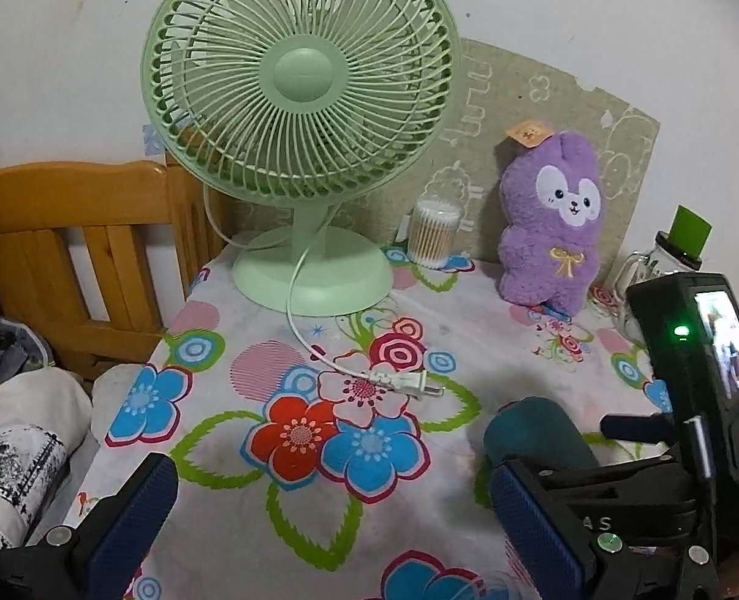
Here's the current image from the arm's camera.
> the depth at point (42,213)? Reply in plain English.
Approximately 40.4 cm.
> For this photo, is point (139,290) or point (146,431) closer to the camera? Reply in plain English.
Point (146,431) is nearer the lens.
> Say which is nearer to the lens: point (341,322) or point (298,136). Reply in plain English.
Point (298,136) is in front.
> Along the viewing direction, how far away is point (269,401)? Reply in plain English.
I'd estimate 25.9 cm.
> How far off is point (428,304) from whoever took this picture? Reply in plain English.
The camera is 39.4 cm from point (428,304).
